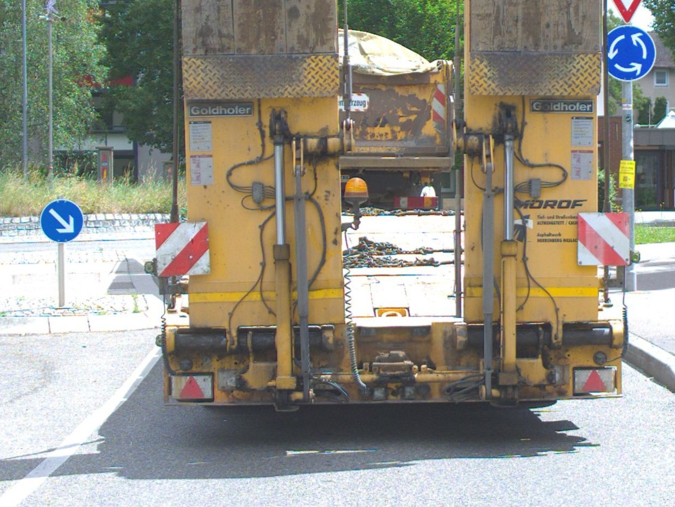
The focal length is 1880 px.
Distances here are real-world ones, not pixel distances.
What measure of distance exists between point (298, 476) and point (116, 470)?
1.00 m

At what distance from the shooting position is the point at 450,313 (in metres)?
10.5

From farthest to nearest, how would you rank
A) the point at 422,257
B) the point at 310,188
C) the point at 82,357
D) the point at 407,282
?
the point at 82,357, the point at 422,257, the point at 407,282, the point at 310,188

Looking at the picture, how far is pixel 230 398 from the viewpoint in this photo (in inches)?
402

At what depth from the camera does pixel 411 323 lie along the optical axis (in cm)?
1041

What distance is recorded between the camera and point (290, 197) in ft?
32.0

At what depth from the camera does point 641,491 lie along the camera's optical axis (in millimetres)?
9262

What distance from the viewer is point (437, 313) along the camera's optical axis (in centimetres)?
1056

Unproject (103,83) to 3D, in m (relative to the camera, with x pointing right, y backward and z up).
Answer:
(-9.03, -72.51, 6.52)

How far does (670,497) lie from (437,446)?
6.19 ft

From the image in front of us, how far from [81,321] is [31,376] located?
11.1ft

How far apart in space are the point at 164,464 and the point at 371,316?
54.3 inches

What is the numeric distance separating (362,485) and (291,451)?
907 mm

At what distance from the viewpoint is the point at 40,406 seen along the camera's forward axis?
40.8ft

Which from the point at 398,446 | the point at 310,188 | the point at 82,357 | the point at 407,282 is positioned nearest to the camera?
the point at 310,188

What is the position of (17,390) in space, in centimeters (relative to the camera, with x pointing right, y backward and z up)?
(-227, -1341, -96)

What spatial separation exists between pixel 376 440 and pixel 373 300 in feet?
2.60

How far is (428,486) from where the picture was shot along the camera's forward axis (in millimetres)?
9360

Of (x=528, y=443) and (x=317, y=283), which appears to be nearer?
(x=317, y=283)

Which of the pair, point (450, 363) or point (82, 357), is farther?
point (82, 357)

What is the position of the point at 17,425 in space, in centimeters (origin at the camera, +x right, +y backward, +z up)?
(-194, -1146, -104)

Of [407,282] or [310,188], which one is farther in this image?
[407,282]

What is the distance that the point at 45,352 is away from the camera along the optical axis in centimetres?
1599
